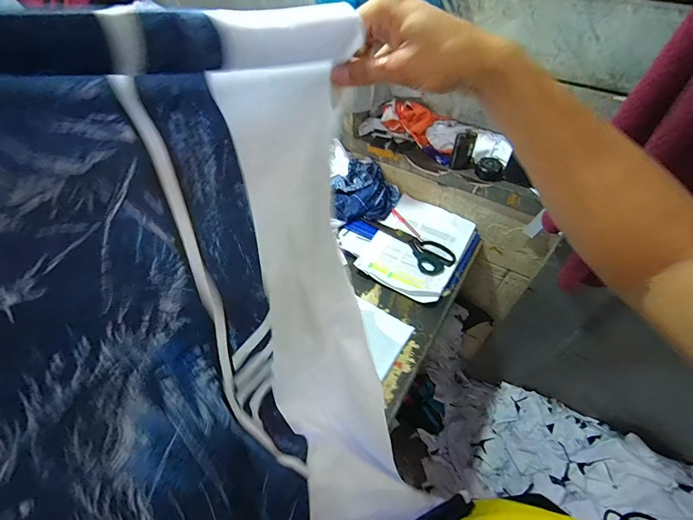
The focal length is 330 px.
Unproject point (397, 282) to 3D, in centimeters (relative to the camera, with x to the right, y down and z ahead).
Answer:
(12.1, 5.4, 79.7)

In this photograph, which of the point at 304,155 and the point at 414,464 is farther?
the point at 414,464

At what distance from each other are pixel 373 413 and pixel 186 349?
0.274 metres

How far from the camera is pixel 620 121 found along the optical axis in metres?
0.492

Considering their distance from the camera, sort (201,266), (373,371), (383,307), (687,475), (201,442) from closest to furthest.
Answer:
(201,266)
(201,442)
(373,371)
(383,307)
(687,475)

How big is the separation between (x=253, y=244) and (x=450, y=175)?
0.647 meters

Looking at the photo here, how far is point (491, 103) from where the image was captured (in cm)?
28.3

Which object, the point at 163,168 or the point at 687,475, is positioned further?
the point at 687,475

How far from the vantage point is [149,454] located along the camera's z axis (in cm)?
25.8

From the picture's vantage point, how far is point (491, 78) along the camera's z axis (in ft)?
0.871

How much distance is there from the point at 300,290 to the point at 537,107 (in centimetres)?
27.3

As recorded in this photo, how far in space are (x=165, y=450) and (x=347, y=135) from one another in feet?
2.727

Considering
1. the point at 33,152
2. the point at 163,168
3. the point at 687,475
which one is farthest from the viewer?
the point at 687,475

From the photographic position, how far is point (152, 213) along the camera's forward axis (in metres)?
0.219

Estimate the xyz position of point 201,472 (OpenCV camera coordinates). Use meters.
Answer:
(-0.128, 0.187, 0.295)

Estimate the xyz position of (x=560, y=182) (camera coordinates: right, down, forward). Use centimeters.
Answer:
(18.8, -6.8, 29.4)

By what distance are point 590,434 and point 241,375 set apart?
45.49 inches

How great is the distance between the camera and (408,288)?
2.572ft

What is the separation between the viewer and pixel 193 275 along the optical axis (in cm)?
25.5

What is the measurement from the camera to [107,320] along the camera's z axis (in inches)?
8.16

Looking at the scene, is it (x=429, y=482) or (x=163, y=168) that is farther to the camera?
(x=429, y=482)

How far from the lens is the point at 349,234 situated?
89.9 centimetres

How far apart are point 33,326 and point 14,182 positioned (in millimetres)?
75
